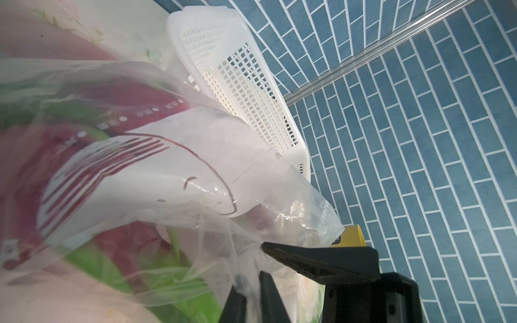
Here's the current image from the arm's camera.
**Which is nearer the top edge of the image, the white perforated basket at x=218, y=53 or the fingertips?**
the white perforated basket at x=218, y=53

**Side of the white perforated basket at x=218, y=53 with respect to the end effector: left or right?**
left

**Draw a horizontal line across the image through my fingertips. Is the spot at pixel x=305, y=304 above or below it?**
below

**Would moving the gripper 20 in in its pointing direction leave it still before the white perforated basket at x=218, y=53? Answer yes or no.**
no

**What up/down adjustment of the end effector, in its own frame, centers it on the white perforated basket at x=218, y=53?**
5.0 in up

